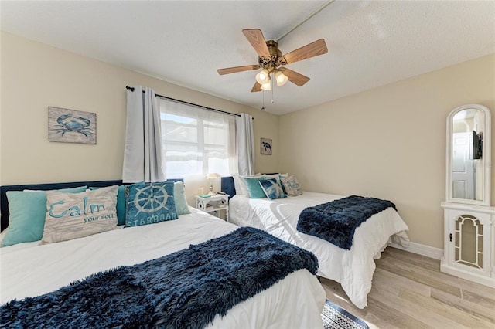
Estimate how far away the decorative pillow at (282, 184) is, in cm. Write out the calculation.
Endpoints: (284, 174), (285, 194)
Actual span ≈ 35.2 cm
Apparent span = √((285 - 284)² + (194 - 174)²) = 20 px
Focal length ≈ 180 px
Depth = focal length · actual span / apparent span = 180 · 35.2 / 20 = 316.8 cm
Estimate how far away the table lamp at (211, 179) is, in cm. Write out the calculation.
Endpoints: (213, 172), (213, 195)
Actual span ≈ 36.8 cm
Apparent span = 195 - 172 = 23 px
Depth = focal length · actual span / apparent span = 180 · 36.8 / 23 = 288.0 cm
